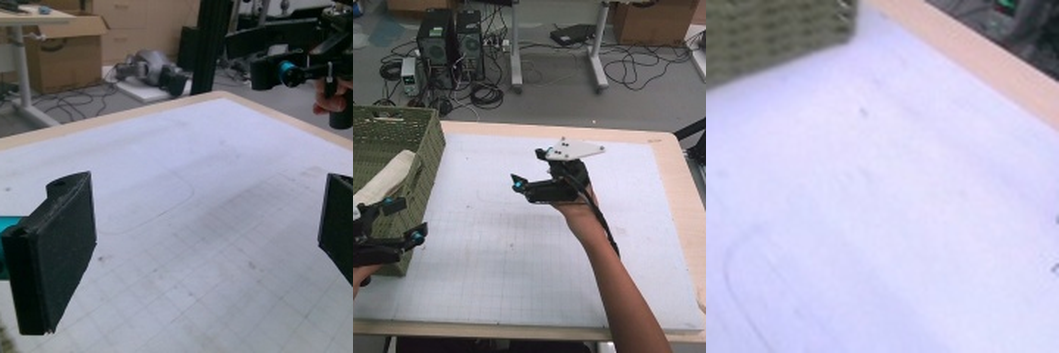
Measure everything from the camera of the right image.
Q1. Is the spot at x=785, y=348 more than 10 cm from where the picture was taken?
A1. yes

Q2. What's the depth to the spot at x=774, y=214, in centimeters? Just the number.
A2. 31.5

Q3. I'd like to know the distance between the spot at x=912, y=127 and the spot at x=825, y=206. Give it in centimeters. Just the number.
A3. 8.8

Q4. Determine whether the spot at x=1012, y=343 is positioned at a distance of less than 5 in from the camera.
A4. no

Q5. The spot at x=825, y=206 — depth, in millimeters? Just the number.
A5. 325

